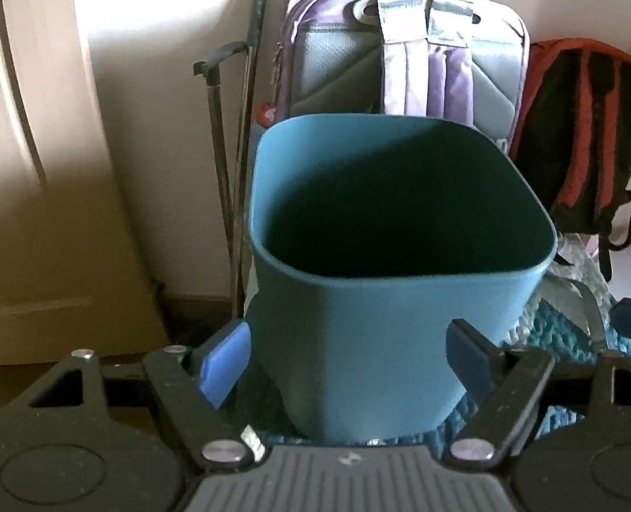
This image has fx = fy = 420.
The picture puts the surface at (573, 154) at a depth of 58.3 cm.
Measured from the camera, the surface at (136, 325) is 91.5 cm away.
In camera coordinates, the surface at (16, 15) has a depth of 42.3 cm.
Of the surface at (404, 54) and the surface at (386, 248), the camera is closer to the surface at (404, 54).
